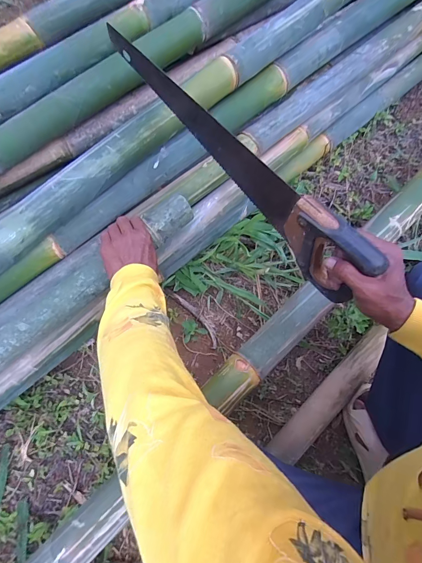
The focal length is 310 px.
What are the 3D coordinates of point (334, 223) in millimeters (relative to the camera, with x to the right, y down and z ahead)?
(144, -67, 365)

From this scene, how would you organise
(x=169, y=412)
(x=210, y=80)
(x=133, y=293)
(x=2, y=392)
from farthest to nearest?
(x=210, y=80)
(x=2, y=392)
(x=133, y=293)
(x=169, y=412)

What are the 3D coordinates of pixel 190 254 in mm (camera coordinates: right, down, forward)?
(-42, -57, 654)

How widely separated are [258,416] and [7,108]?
0.74 m

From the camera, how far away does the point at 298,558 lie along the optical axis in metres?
0.13

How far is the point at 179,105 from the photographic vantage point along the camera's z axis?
44.8cm

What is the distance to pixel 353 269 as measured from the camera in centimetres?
35.5

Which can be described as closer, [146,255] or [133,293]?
[133,293]

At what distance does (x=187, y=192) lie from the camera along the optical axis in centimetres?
58.7

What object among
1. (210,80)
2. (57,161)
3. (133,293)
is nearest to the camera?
(133,293)

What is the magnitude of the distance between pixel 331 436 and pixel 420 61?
0.93 meters

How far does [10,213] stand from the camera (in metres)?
0.44

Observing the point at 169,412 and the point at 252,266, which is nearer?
the point at 169,412

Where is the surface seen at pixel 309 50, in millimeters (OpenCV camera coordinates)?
(197, -462, 628)

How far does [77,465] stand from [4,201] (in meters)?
0.55

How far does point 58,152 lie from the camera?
625 mm

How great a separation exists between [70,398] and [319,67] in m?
0.86

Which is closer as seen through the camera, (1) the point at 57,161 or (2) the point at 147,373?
(2) the point at 147,373

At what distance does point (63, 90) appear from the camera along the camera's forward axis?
0.54 m

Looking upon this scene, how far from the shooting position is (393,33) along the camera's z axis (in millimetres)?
676

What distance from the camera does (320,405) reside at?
0.61m

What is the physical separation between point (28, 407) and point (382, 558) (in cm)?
62.0

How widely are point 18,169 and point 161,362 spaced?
1.829 ft
